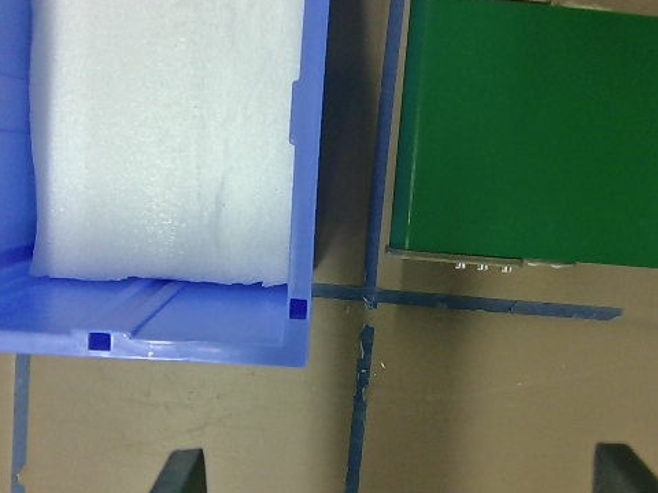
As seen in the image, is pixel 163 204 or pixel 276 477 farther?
pixel 276 477

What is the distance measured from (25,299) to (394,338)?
0.786 feet

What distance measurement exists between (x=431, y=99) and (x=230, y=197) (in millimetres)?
140

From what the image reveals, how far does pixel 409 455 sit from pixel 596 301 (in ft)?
0.579

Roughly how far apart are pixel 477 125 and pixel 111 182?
0.229 meters

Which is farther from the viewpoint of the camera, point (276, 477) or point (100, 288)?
point (276, 477)

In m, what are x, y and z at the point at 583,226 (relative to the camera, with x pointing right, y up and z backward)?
(0.152, 0.012, -0.375)

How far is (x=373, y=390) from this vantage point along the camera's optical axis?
0.460 metres

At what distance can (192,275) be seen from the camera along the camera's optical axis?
414 mm

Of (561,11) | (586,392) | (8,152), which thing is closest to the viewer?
(561,11)

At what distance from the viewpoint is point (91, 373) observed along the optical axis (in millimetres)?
455

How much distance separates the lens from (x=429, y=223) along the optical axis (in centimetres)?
37.3

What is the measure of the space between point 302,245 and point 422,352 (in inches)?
7.26

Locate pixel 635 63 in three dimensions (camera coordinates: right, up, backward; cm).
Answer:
(18.0, 10.7, -36.4)

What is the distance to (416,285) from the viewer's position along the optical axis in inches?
17.71

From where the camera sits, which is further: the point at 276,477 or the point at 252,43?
the point at 276,477

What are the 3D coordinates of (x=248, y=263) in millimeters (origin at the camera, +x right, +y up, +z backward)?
(-52, -11, -413)

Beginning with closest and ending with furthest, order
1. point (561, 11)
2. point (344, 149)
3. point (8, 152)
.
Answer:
point (561, 11)
point (8, 152)
point (344, 149)

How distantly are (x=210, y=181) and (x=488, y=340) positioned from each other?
0.226 meters

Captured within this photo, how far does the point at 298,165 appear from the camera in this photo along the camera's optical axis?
0.305 m

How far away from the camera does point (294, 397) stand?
460mm

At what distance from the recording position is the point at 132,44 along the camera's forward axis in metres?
0.395

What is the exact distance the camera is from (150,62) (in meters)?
0.396
